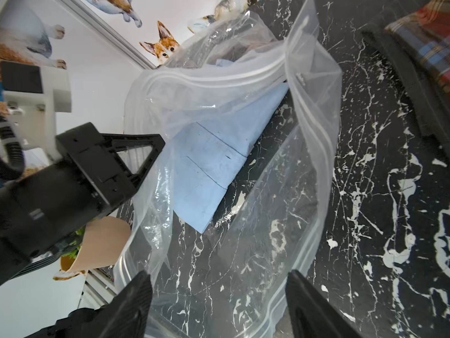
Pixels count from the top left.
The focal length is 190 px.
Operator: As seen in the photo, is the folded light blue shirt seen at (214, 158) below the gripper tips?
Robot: no
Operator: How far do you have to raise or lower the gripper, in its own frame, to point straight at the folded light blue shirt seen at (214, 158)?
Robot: down by 4.1 cm
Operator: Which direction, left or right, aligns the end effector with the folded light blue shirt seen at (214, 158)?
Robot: left
